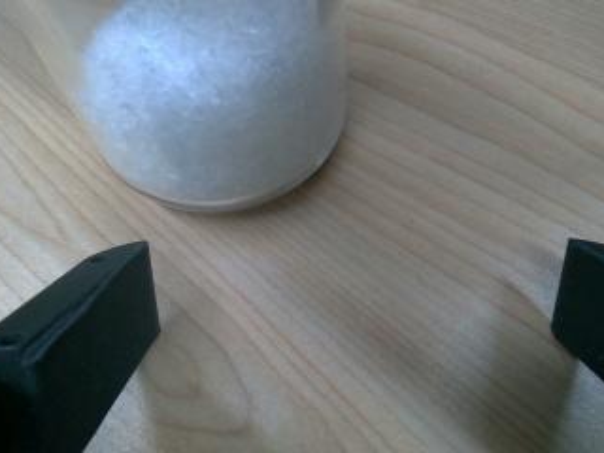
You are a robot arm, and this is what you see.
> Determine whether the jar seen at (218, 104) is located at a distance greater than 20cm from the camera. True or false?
False.
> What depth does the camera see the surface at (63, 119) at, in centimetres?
12.6
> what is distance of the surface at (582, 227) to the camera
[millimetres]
107
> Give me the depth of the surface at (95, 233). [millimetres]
109
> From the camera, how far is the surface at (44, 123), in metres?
0.126
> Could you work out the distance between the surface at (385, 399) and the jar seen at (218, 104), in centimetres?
7.2
